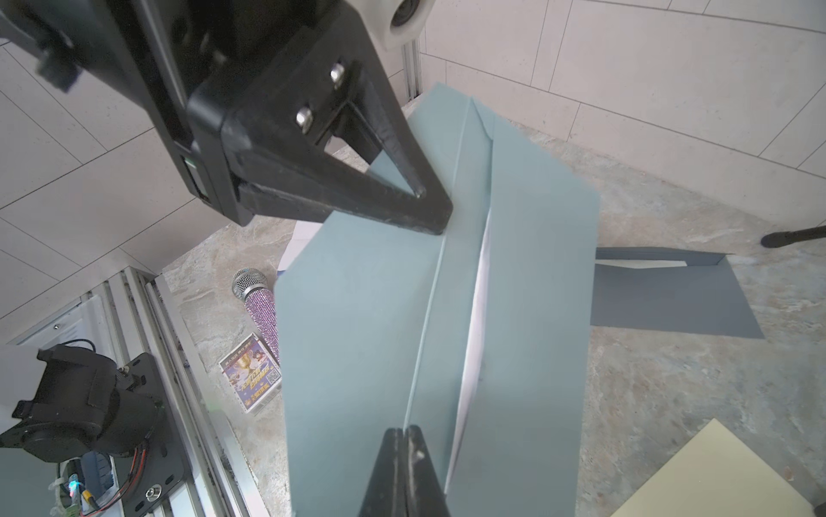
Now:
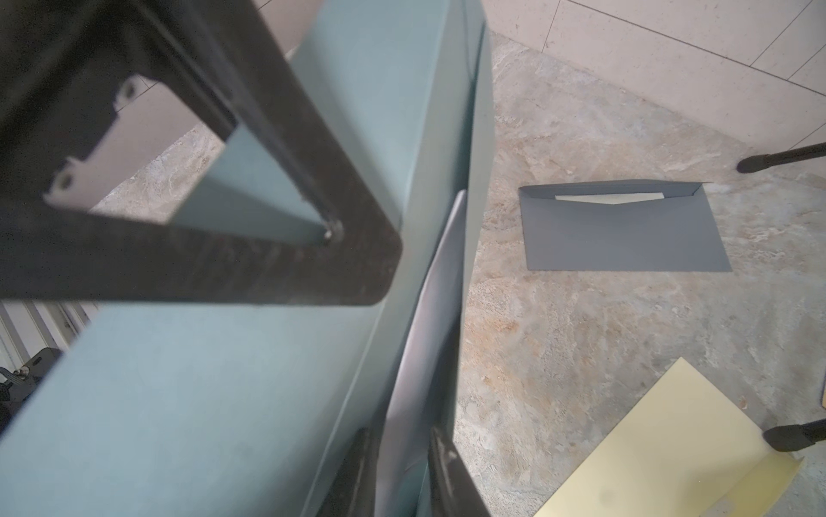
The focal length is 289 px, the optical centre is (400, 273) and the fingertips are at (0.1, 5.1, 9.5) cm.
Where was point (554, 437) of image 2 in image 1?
[581, 485]
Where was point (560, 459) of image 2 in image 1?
[588, 508]
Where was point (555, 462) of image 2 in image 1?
[582, 511]
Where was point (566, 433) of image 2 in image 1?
[593, 482]
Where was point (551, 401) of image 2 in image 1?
[578, 448]
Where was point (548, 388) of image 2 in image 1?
[575, 434]
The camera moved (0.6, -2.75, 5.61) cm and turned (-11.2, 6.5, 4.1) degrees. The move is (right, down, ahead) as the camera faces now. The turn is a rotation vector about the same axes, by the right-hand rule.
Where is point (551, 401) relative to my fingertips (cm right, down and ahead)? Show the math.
Match in image 1: (578, 448)
Lens distortion: small, but non-square pixels can throw off triangulation
Estimated depth ≈ 29.6 cm
Right of the camera ≈ 15.5 cm
Down from the camera ≈ 12.2 cm
Offset = (right, down, depth) - fingertips = (15.5, 12.2, 29.6) - (0.1, 5.1, 9.5) = (15.4, 7.1, 20.1) cm
Would the fingertips close on that exact spot? no
